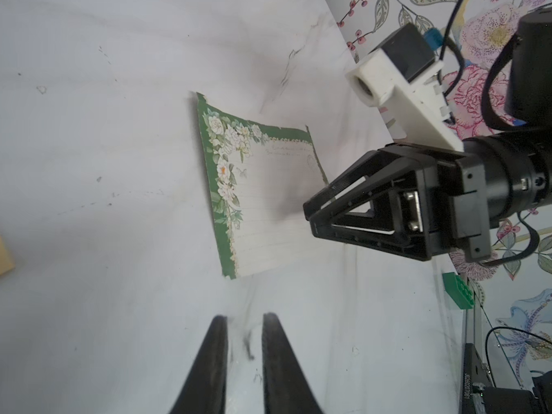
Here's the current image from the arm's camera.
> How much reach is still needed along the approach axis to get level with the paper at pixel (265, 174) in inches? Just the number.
6.1
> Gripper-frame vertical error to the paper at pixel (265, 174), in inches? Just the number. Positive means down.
+0.8
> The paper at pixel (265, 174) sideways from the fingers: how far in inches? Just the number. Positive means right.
+0.6
